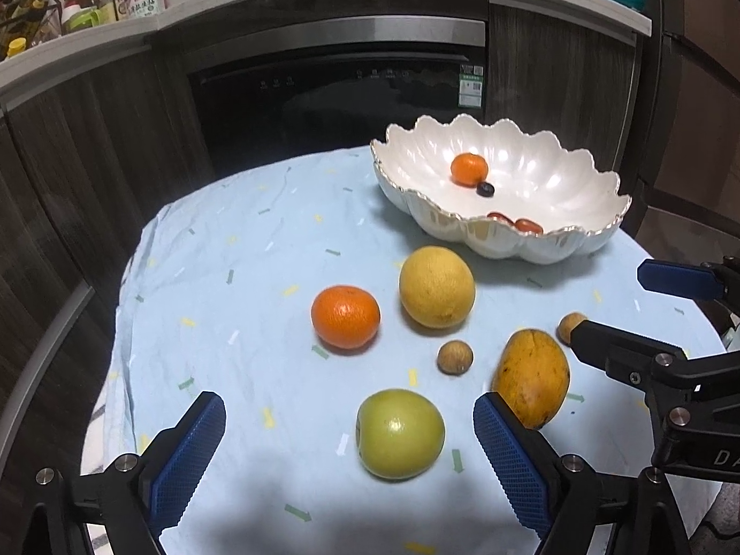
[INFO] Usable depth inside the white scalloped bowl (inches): 2.4
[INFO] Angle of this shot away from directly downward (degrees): 47
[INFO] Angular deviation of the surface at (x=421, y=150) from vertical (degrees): 46
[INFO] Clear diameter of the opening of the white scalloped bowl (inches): 10.7
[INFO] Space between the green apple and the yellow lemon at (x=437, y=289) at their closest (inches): 2.6
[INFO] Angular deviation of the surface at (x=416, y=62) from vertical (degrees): 2
